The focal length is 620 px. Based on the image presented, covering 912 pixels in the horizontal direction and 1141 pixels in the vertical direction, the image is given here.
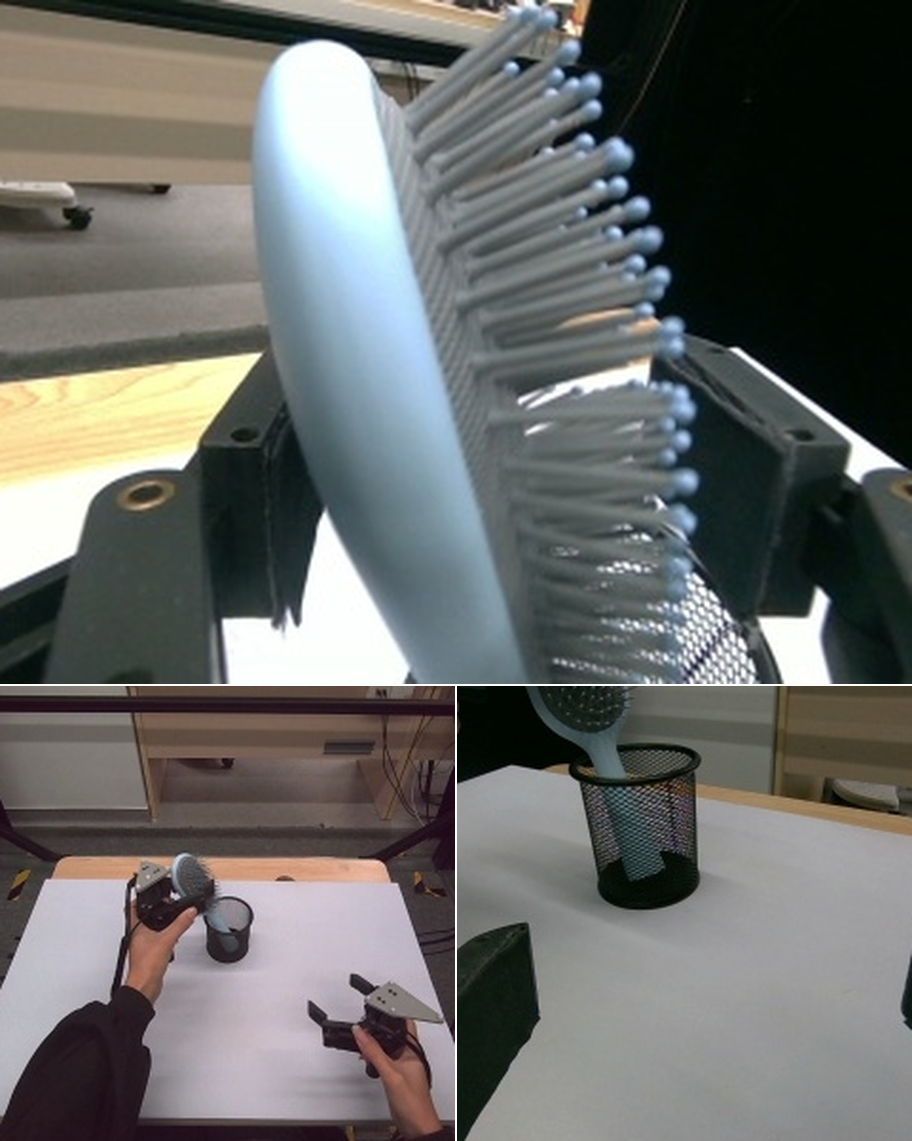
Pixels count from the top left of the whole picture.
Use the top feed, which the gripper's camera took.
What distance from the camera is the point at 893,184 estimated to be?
3.414 ft

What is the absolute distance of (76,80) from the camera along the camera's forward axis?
1.036 m

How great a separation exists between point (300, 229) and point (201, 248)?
1.748 meters

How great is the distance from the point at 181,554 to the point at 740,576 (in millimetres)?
71

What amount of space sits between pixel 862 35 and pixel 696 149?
339 mm

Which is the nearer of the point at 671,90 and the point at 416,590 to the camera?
the point at 416,590

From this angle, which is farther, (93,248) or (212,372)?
(93,248)

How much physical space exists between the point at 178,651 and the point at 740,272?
140.3 cm

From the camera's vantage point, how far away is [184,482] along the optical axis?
71 millimetres

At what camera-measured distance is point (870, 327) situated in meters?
1.102

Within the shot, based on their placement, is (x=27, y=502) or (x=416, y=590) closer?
(x=416, y=590)

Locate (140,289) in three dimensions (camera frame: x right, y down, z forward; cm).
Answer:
(-74.8, -12.5, 143.1)

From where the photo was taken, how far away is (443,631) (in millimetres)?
65

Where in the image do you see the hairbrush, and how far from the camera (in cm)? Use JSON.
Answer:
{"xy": [394, 372], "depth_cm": 5.8}

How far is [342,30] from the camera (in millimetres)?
907

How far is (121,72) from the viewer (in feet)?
3.482

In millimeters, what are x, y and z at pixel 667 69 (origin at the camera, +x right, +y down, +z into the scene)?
(414, -533, 1224)

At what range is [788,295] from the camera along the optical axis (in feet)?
4.010
